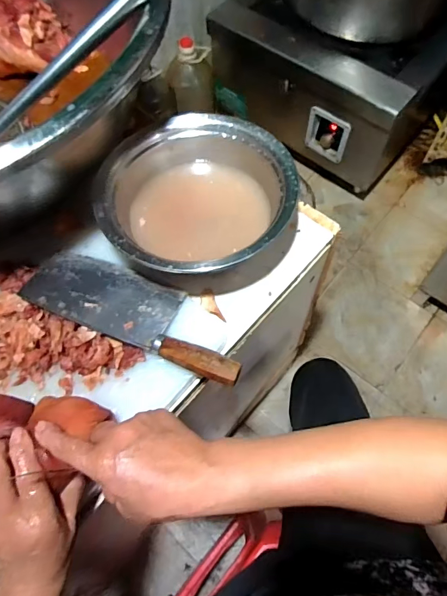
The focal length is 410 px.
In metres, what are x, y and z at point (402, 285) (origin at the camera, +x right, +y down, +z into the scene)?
(0.572, -0.043, 1.295)

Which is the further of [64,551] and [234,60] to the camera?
[234,60]

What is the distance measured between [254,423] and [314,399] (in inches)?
19.74

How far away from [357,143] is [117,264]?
946 millimetres

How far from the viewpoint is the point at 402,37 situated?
3.521ft

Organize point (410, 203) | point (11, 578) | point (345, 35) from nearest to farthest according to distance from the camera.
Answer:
1. point (11, 578)
2. point (345, 35)
3. point (410, 203)

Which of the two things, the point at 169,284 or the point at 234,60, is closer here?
the point at 169,284

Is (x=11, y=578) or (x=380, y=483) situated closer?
(x=380, y=483)

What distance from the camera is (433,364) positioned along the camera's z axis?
1.18m

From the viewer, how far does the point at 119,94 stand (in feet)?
1.39

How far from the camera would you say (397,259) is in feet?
4.38

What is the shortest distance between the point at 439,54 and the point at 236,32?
599mm

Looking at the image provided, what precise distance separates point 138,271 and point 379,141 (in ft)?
2.96

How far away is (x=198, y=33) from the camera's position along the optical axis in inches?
56.48

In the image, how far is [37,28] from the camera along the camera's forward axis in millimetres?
656

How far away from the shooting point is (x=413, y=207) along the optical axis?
1.43m

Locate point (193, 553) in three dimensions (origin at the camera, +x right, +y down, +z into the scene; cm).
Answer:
(-7.0, 61.3, 104.8)

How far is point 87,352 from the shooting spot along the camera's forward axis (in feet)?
1.60

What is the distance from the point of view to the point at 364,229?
1.38 m

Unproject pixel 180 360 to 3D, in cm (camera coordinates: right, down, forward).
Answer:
(-4.8, 6.9, 47.2)

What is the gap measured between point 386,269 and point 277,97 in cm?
66.3

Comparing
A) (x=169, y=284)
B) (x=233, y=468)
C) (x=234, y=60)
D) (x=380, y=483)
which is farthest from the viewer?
(x=234, y=60)

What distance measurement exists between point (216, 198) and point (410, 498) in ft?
1.47
